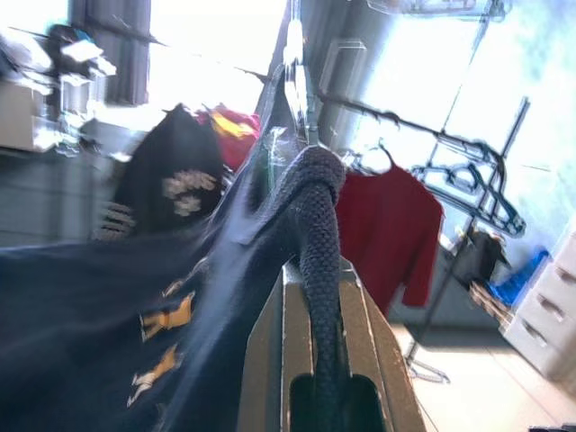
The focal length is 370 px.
> What depth would a depth sensor at the camera report for pixel x=264, y=406?
6.2 cm.
> I'd like to know which is nearer the camera: pixel x=321, y=205 or pixel x=274, y=387.
Pixel x=274, y=387.
> what's the real distance pixel x=202, y=176 to pixel x=274, y=387
80.2 cm.
> How far is pixel x=281, y=401 from me, looking through this camera?
6.2 cm.
> So how far away from us is pixel x=202, y=176 in this picture?
83.3 cm.
> Of pixel x=316, y=407 and pixel x=241, y=291, which has the smaller depth?
Pixel x=316, y=407.
> Pixel x=316, y=407 from pixel x=264, y=406, distance?
1.1 cm.
